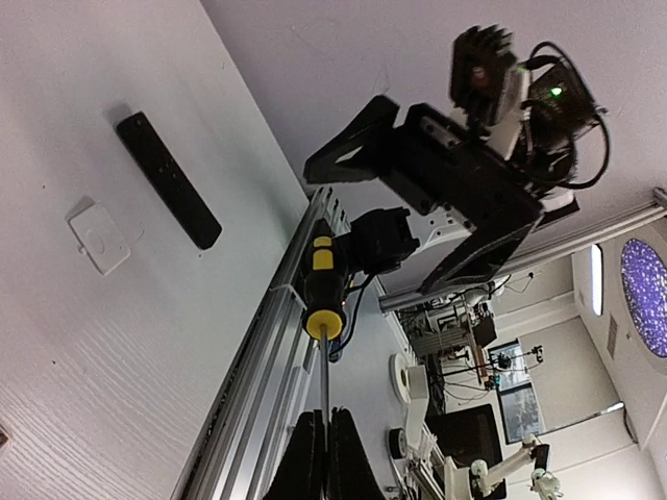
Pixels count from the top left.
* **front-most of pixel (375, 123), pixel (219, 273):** pixel (375, 123)
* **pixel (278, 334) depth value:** 16 inches
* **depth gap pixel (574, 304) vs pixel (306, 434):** 196 inches
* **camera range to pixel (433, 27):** 20 inches
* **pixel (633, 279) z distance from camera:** 97 inches
